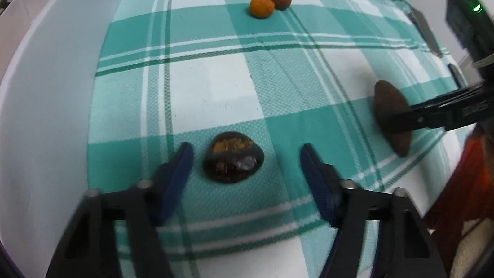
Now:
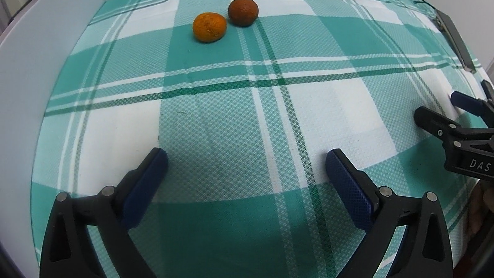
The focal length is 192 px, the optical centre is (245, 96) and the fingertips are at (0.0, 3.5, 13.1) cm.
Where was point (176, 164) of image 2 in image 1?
[270, 90]
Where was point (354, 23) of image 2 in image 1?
[349, 14]
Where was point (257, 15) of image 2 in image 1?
[290, 3]
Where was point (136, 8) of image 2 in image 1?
out of view
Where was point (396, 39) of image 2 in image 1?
[378, 27]
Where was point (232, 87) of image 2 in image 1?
[291, 47]
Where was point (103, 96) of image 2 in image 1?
[181, 51]
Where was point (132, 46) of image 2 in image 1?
[192, 16]
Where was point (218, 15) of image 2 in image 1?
[269, 0]
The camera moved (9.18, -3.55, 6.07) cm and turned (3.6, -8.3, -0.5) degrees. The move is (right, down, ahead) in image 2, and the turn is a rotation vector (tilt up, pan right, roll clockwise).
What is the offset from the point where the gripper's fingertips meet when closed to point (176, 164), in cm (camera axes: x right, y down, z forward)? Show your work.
In image 1: (270, 90)
Lens distortion: small
Without the rotation = (270, 90) rotated by (-3.6, 8.3, 0.5) degrees = (299, 102)
Disparity in x = 299 - 176 = 123 px
Pixels from centre = 299 - 245 = 54 px
Depth = (focal length · move right - pixels from centre · move ahead) / disparity = (192 · 9.18 - 54 · 6.07) / 123 = (1762.56 - 327.78) / 123 = 1434.78 / 123 = 11.7 cm
Right of the camera ≈ -4.6 cm
Down from the camera ≈ 4.5 cm
From the fingertips = (right, down, depth) - fingertips = (-4.6, 4.5, 11.7) - (0.0, 3.5, 13.1) = (-4.6, 1.0, -1.4) cm
Is that point where the fingertips would close? maybe
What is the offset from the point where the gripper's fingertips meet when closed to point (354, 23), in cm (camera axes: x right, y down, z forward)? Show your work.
In image 1: (349, 14)
Lens distortion: too large to triangulate
Depth by eye ≈ 20.7 cm
Right of the camera ≈ 14.1 cm
Down from the camera ≈ -9.5 cm
From the fingertips = (right, down, depth) - fingertips = (14.1, -9.5, 20.7) - (0.0, 3.5, 13.1) = (14.1, -13.0, 7.6) cm
Is that point where the fingertips would close? no
